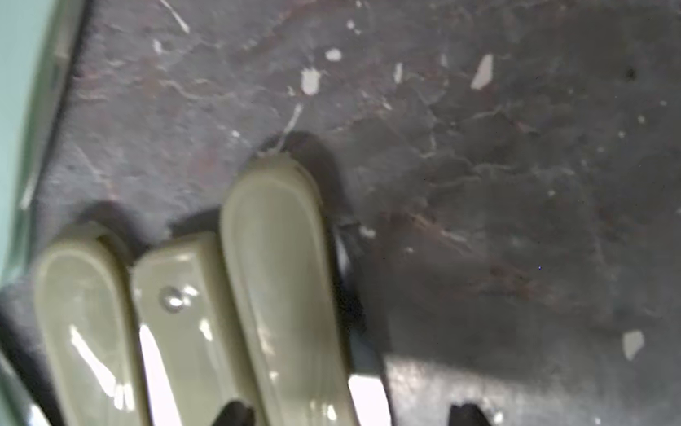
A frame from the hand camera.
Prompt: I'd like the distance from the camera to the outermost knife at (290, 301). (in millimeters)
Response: 120 millimeters

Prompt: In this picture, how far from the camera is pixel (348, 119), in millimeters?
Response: 116 millimeters

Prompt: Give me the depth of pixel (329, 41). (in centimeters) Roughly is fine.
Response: 11 centimeters

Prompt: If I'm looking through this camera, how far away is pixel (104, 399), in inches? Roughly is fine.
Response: 5 inches

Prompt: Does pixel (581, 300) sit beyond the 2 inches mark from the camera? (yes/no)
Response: Yes

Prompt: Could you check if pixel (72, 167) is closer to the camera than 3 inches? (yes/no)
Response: No

